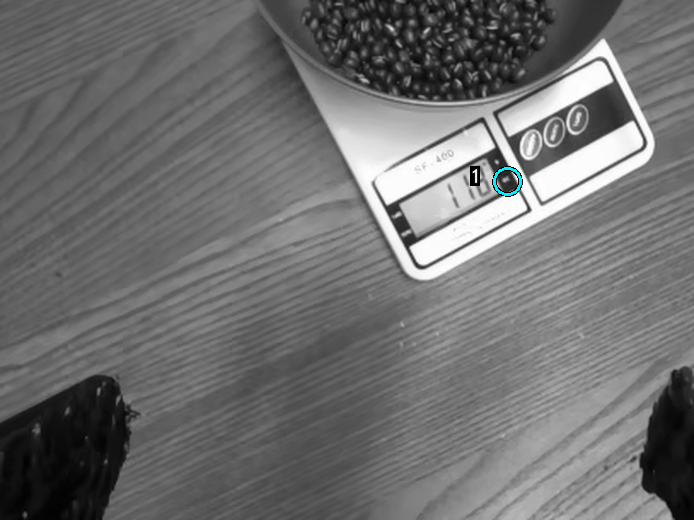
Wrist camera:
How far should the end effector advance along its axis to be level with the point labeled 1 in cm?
19.9 centimeters.
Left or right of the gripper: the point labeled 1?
Right.
